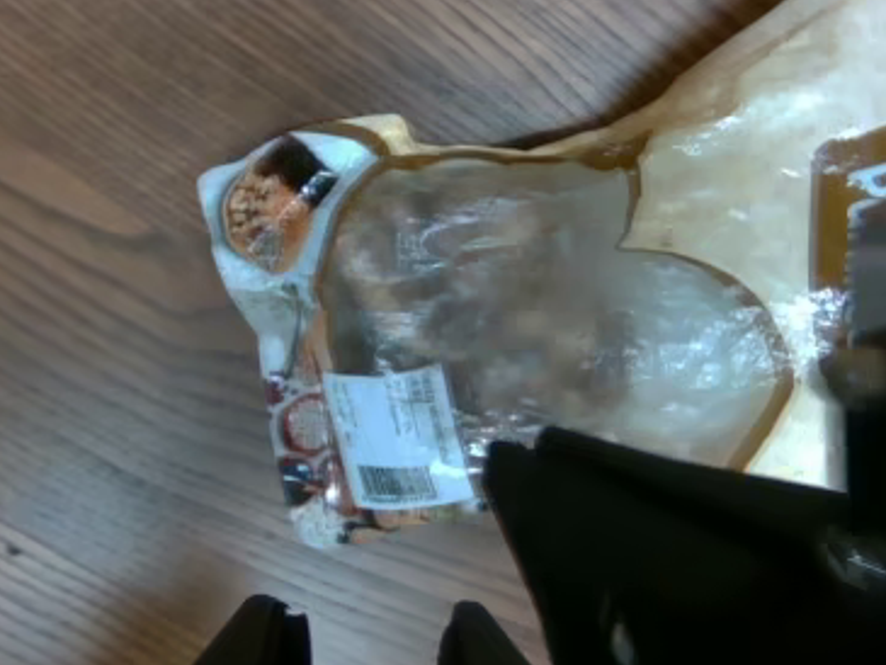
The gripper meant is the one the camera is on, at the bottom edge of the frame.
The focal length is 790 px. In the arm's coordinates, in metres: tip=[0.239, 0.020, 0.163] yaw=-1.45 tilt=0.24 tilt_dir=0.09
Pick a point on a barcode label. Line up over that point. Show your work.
Barcode label: at (392, 411)
Going straight down, the gripper lands at: (358, 369)
Gap right in the picture ~ 0.010 m
Gap up in the picture ~ -0.012 m
Picture right, in the arm's axes = (cos(yaw), sin(yaw)) = (cos(-1.45), sin(-1.45)) = (0.121, -0.993)
Picture up, in the arm's axes = (-sin(yaw), cos(yaw)) = (0.993, 0.121)
Move = gap right * picture right + gap up * picture up = 0.010 * (0.121, -0.993) + (-0.012) * (0.993, 0.121) = (-0.011, -0.011) m
New position = tip + move = (0.239, 0.020) + (-0.011, -0.011) = (0.228, 0.009) m
Length of the move = sqrt((-0.011)**2 + (-0.011)**2) = 0.016 m
Lined up before moving (within 0.02 m)? 0.016 < 0.02, so yes
